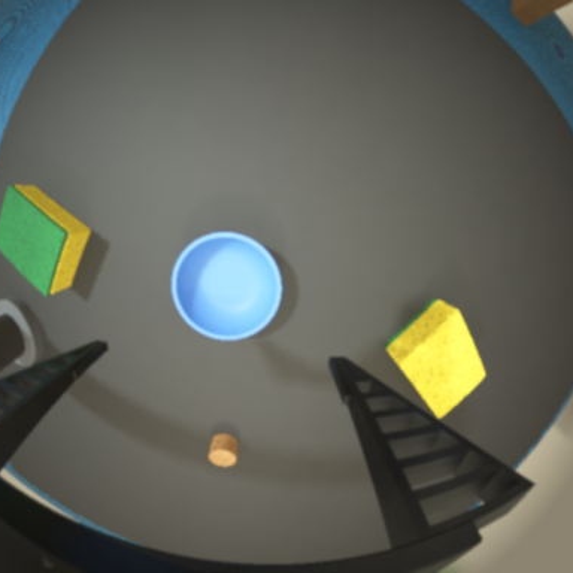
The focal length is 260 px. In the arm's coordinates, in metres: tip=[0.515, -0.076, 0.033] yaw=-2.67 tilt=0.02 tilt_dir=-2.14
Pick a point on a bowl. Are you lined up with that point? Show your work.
Bowl: at (226, 285)
Going straight down, the gripper lands at: (236, 287)
Error right in the image ≈ -0.008 m
Error up in the image ≈ 0.002 m
Image right, in the arm's axes = (cos(yaw), sin(yaw)) = (cos(-2.67), sin(-2.67)) = (-0.891, -0.454)
Image up, in the arm's axes = (-sin(yaw), cos(yaw)) = (0.454, -0.891)
Move = error right × image right + error up × image up = -0.008 × (-0.891, -0.454) + 0.002 × (0.454, -0.891) = (0.008, 0.002) m
Target = tip + move = (0.515, -0.076) + (0.008, 0.002) = (0.523, -0.074) m
Distance to move = √(0.008² + 0.002²) = 0.008 m
Lined up (within 0.02 m)? 0.008 < 0.02, so yes
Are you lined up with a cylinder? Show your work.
Cylinder: at (223, 449)
Going straight down, the gripper lands at: (236, 287)
Error right in the image ≈ -0.015 m
Error up in the image ≈ -0.172 m
Image right, in the arm's axes = (cos(yaw), sin(yaw)) = (cos(-2.67), sin(-2.67)) = (-0.891, -0.454)
Image up, in the arm's axes = (-sin(yaw), cos(yaw)) = (0.454, -0.891)
Move = error right × image right + error up × image up = -0.015 × (-0.891, -0.454) + (-0.172) × (0.454, -0.891) = (-0.065, 0.160) m
Target = tip + move = (0.515, -0.076) + (-0.065, 0.160) = (0.450, 0.084) m
Distance to move = √((-0.065)² + 0.160²) = 0.173 m
Lined up (within 0.02 m)? 0.173 ≥ 0.02, so no
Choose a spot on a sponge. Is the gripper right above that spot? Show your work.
Sponge: at (39, 238)
Going straight down, the gripper lands at: (236, 287)
Error right in the image ≈ -0.174 m
Error up in the image ≈ 0.048 m
Image right, in the arm's axes = (cos(yaw), sin(yaw)) = (cos(-2.67), sin(-2.67)) = (-0.891, -0.454)
Image up, in the arm's axes = (-sin(yaw), cos(yaw)) = (0.454, -0.891)
Move = error right × image right + error up × image up = -0.174 × (-0.891, -0.454) + 0.048 × (0.454, -0.891) = (0.177, 0.036) m
Target = tip + move = (0.515, -0.076) + (0.177, 0.036) = (0.692, -0.040) m
Distance to move = √(0.177² + 0.036²) = 0.181 m
Lined up (within 0.02 m)? 0.181 ≥ 0.02, so no
